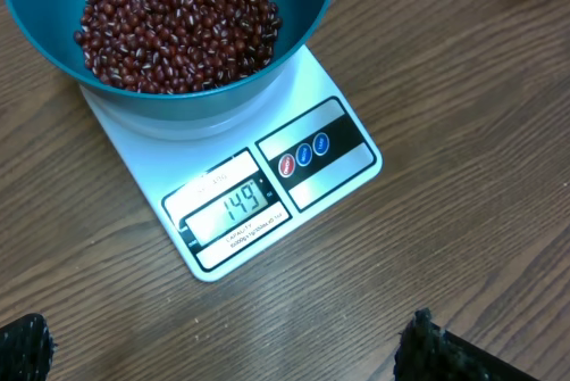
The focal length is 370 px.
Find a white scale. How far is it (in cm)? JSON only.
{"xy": [267, 160], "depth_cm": 24.6}
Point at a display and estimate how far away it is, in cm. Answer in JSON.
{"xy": [242, 203], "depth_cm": 24.2}
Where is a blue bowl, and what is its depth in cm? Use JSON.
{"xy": [47, 17], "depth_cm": 20.1}
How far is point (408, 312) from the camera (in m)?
0.247
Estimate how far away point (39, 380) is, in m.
0.091
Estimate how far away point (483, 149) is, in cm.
27.5
